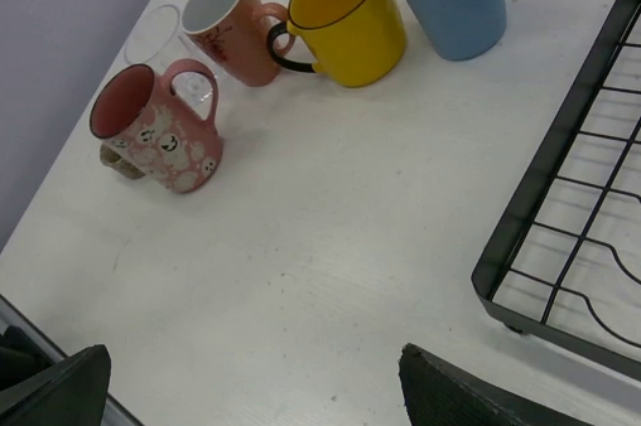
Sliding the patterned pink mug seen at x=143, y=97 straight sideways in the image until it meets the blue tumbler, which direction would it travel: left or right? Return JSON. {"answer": "right"}
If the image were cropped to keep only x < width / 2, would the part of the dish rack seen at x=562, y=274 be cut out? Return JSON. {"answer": "yes"}
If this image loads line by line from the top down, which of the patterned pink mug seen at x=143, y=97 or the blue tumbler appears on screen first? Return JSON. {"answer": "the blue tumbler"}
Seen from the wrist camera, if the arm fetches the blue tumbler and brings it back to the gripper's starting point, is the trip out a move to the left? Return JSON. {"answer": "no"}
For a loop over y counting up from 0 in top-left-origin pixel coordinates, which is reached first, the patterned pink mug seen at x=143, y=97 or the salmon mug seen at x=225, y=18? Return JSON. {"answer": "the salmon mug"}
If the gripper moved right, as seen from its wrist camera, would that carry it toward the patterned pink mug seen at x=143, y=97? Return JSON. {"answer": "no"}
